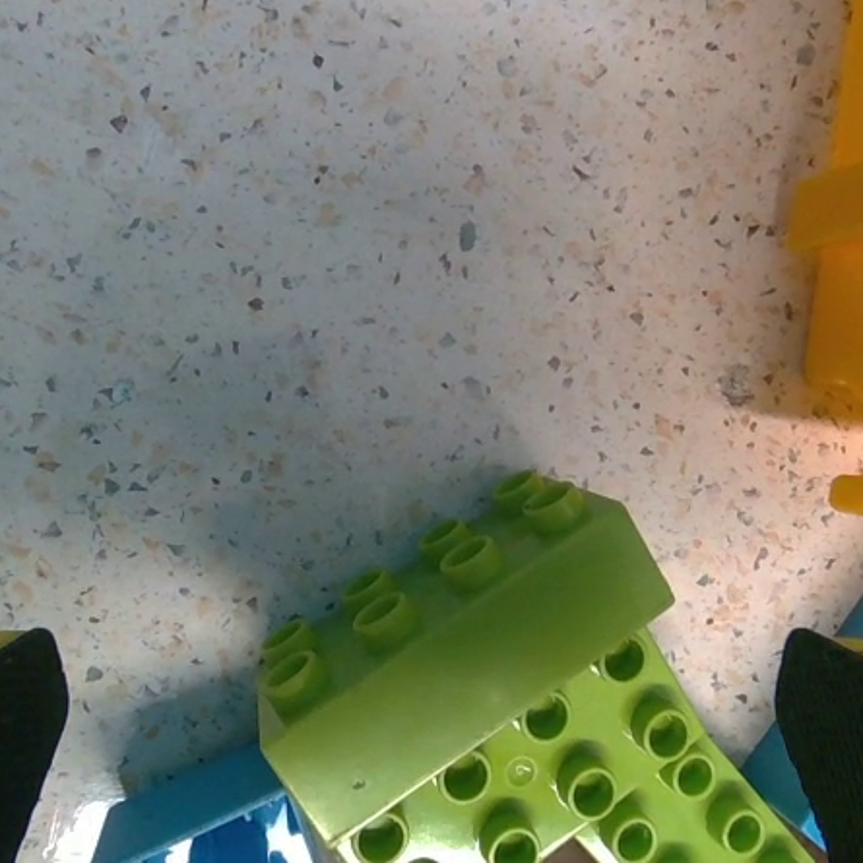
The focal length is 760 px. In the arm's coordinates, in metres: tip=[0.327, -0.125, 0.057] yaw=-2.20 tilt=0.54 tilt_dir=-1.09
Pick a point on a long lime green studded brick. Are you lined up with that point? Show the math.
Long lime green studded brick: at (485, 708)
Where the gripper would land: (389, 629)
Offset right in the image: about 0.014 m
Offset up in the image: about -0.012 m
Image right, in the arm's axes = (cos(yaw), sin(yaw)) = (cos(-2.20), sin(-2.20)) = (-0.589, -0.808)
Image up, in the arm's axes = (-sin(yaw), cos(yaw)) = (0.808, -0.589)
Move = offset right * image right + offset up * image up = 0.014 * (-0.589, -0.808) + (-0.012) * (0.808, -0.589) = (-0.018, -0.004) m
New position = tip + move = (0.327, -0.125) + (-0.018, -0.004) = (0.309, -0.129) m
Length of the move = sqrt((-0.018)^2 + (-0.004)^2) = 0.018 m
Lined up (within 0.02 m)? 0.018 < 0.02, so yes
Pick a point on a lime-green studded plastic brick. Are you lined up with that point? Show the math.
Lime-green studded plastic brick: at (439, 650)
Where the gripper would land: (389, 629)
Offset right in the image: about 0.007 m
Offset up in the image: about -0.002 m
Image right, in the arm's axes = (cos(yaw), sin(yaw)) = (cos(-2.20), sin(-2.20)) = (-0.589, -0.808)
Image up, in the arm's axes = (-sin(yaw), cos(yaw)) = (0.808, -0.589)
Move = offset right * image right + offset up * image up = 0.007 * (-0.589, -0.808) + (-0.002) * (0.808, -0.589) = (-0.006, -0.004) m
New position = tip + move = (0.327, -0.125) + (-0.006, -0.004) = (0.321, -0.129) m
Length of the move = sqrt((-0.006)^2 + (-0.004)^2) = 0.007 m
Lined up (within 0.02 m)? 0.007 < 0.02, so yes
